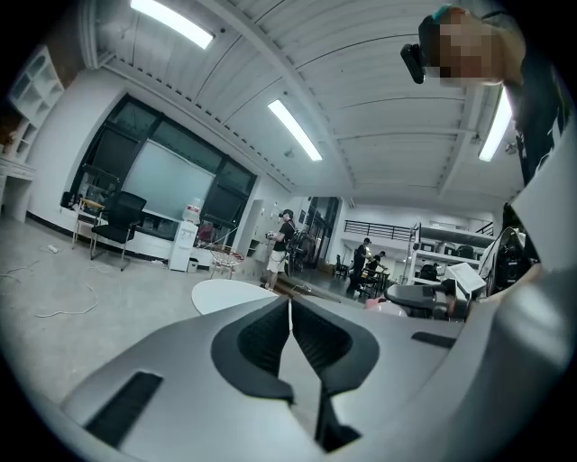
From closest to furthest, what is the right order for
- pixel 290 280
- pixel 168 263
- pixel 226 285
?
pixel 226 285 → pixel 168 263 → pixel 290 280

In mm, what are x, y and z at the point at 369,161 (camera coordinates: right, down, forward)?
(1520, -1301, 2240)

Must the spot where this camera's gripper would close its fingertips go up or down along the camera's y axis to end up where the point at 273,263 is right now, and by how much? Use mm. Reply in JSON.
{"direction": "down", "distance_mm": 558}

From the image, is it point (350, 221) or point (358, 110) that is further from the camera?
point (350, 221)

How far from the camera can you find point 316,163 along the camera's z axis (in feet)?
9.328

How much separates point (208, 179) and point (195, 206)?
3.146 ft

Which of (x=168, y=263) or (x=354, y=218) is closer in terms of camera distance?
(x=168, y=263)

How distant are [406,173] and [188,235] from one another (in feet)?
13.600

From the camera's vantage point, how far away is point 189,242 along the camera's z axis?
2.001m

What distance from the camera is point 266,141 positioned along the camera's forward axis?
8.334 ft

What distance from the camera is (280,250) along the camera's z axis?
244.0 centimetres

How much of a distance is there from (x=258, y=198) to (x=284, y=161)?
112.2 centimetres

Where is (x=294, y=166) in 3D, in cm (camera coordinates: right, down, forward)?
(11.5, -158.0, 321.3)

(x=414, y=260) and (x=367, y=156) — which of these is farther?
(x=367, y=156)

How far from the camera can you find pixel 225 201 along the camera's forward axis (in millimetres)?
3053

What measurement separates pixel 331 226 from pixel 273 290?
464.2 cm

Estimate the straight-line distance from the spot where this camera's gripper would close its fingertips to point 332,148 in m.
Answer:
2.463

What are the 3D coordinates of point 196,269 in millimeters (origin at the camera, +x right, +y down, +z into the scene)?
(-1824, 780, 2329)

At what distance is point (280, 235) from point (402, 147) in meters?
2.529

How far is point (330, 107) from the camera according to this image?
1465 millimetres

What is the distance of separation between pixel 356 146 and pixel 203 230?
347.6 cm

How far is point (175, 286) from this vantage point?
1456 mm

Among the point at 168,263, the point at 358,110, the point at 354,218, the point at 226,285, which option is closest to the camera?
the point at 226,285

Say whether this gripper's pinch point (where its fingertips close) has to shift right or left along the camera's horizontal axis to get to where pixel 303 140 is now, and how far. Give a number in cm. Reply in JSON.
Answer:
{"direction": "right", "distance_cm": 19.5}

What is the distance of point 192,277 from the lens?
193.4 cm

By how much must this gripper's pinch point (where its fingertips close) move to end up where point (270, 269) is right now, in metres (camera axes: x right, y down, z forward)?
(-0.357, 0.682, 2.352)

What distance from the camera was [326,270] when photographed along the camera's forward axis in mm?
6229
